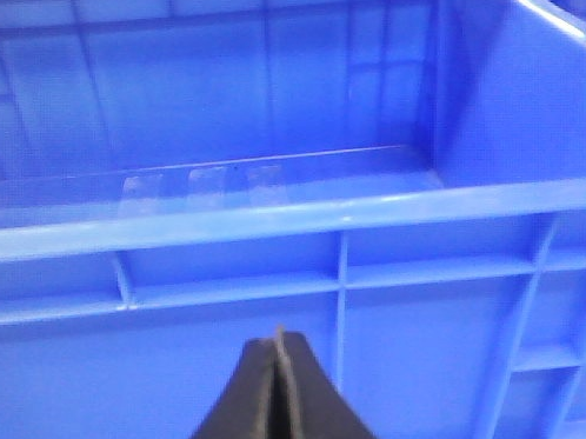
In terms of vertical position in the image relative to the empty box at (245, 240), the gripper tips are further down.
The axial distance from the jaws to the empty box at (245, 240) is 6 centimetres.
